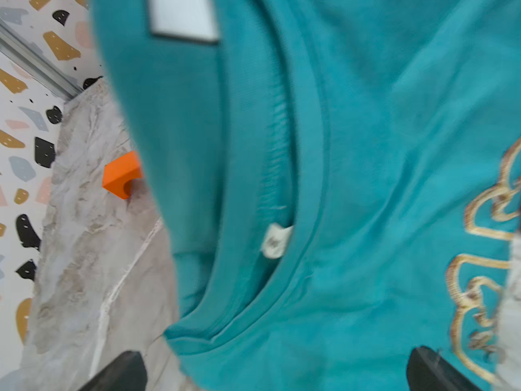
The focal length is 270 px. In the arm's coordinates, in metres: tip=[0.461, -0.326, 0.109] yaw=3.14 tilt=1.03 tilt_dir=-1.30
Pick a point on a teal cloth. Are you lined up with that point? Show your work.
Teal cloth: pixel (344, 123)
Where the gripper would land if lowered vertically: (334, 361)
Error right in the picture ≈ 0.036 m
Error up in the picture ≈ 0.082 m
Picture right, in the arm's axes = (cos(yaw), sin(yaw)) = (cos(3.14), sin(3.14)) = (-1.000, 0.002)
Picture up, in the arm's axes = (-sin(yaw), cos(yaw)) = (-0.002, -1.000)
Move = error right × picture right + error up × picture up = 0.036 × (-1.000, 0.002) + 0.082 × (-0.002, -1.000) = (-0.036, -0.082) m
Goal = tip + move = (0.461, -0.326) + (-0.036, -0.082) = (0.425, -0.408) m
Length of the move = √((-0.036)² + (-0.082)²) = 0.090 m
Lined up (within 0.02 m)? 0.090 ≥ 0.02, so no
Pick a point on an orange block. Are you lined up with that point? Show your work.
Orange block: pixel (124, 169)
Where the gripper would land if lowered vertically: (334, 361)
Error right in the picture ≈ -0.197 m
Error up in the picture ≈ 0.167 m
Picture right, in the arm's axes = (cos(yaw), sin(yaw)) = (cos(3.14), sin(3.14)) = (-1.000, 0.002)
Picture up, in the arm's axes = (-sin(yaw), cos(yaw)) = (-0.002, -1.000)
Move = error right × picture right + error up × picture up = -0.197 × (-1.000, 0.002) + 0.167 × (-0.002, -1.000) = (0.197, -0.167) m
Goal = tip + move = (0.461, -0.326) + (0.197, -0.167) = (0.658, -0.493) m
Length of the move = √(0.197² + (-0.167)²) = 0.258 m
Lined up (within 0.02 m)? 0.258 ≥ 0.02, so no
